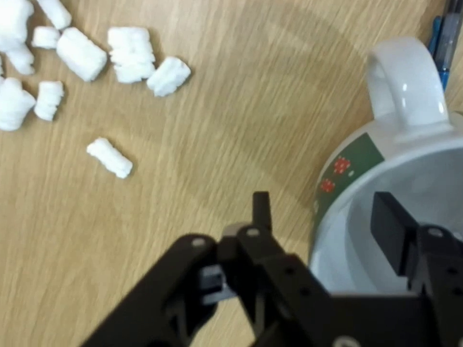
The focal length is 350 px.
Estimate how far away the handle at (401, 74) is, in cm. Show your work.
Real span ~ 3.7 cm
Opposite edges: (394, 38), (413, 126)
Span in the image = sqrt((413 - 394)**2 + (126 - 38)**2) = 90 px
Depth = focal length * real span / span in the image = 350 * 3.7 / 90 = 14.4 cm
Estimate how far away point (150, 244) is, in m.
0.266
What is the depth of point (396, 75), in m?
0.135
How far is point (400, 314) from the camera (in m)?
0.089
